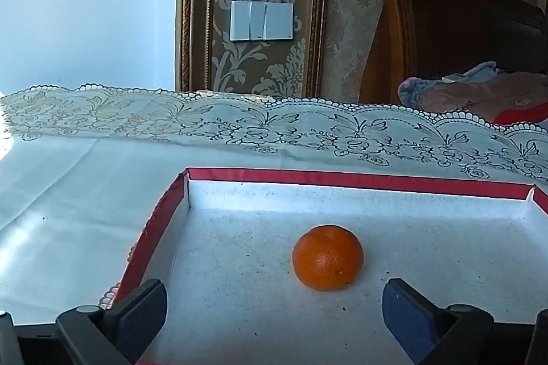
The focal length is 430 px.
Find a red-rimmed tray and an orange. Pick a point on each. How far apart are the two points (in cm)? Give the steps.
Red-rimmed tray: at (354, 178), depth ≈ 34.0 cm
Orange: at (327, 257), depth ≈ 24.5 cm
Gap in the image plane ≈ 5.8 cm
Depth gap = 34.0 − 24.5 = 9.5 cm
Total distance = √(gap in the image plane² + depth gap²) = √(5.8² + 9.5²) = 11.1 cm
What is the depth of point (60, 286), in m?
0.239
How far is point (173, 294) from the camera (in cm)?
24.5
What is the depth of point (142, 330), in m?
0.116
